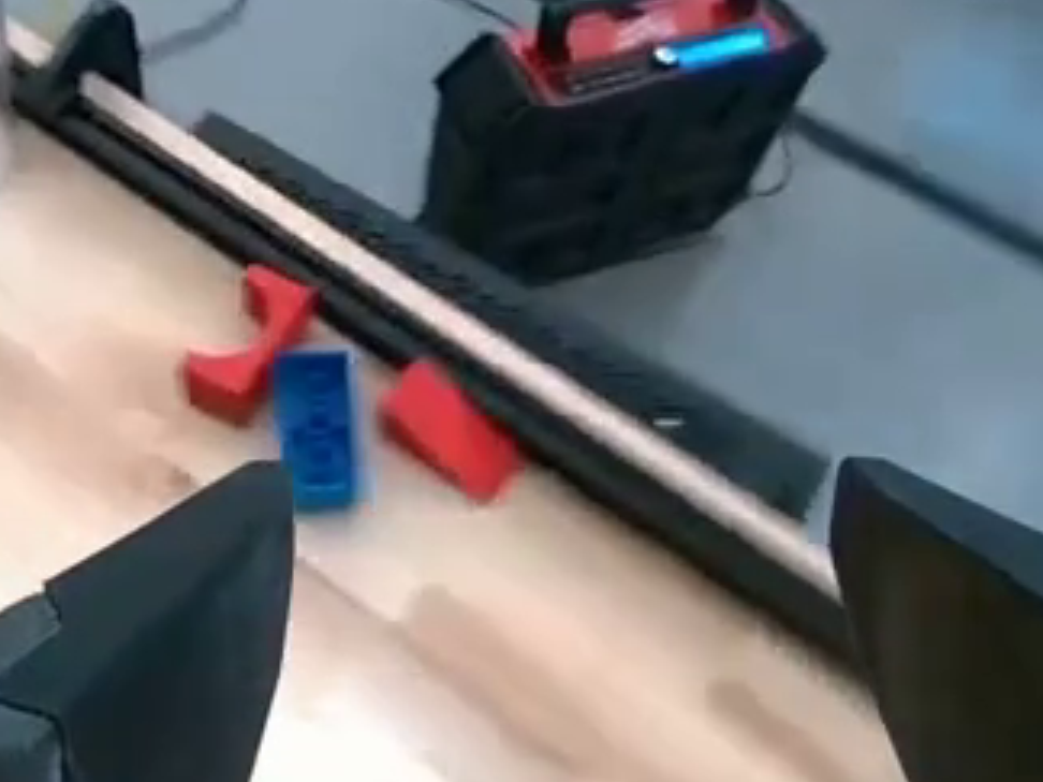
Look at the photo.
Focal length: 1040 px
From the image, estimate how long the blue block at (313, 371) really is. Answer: 6.8 cm
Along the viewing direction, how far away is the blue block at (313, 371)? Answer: 44.2 cm
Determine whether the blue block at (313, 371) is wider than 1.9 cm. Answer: Yes
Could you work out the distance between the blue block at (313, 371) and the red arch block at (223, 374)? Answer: 3.9 cm
